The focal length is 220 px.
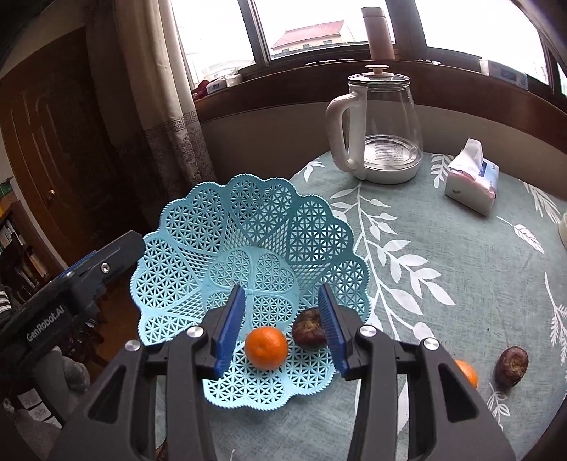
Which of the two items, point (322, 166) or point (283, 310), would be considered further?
point (322, 166)

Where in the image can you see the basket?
[248, 227]

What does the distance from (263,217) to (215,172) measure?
2.951 feet

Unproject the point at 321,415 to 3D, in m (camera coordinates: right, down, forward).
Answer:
(0.034, 0.154, 0.136)

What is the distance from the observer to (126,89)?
2.498 feet

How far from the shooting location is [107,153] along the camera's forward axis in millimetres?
1052

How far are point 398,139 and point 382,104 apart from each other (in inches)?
2.76

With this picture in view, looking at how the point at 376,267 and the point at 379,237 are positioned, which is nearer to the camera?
the point at 376,267

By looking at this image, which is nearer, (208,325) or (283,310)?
(208,325)

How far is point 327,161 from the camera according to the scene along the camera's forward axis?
1.457 feet

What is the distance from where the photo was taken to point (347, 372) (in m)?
0.06

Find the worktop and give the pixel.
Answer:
(443, 284)

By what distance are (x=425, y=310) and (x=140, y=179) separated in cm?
149.9

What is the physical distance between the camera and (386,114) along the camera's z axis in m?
0.29

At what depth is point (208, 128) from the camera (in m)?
0.85

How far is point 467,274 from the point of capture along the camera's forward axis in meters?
0.18

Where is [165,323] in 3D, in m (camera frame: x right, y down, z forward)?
(-0.101, 0.077, 0.159)

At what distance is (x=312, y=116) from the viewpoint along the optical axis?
1.907 feet

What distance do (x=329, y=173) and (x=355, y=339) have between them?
371 millimetres
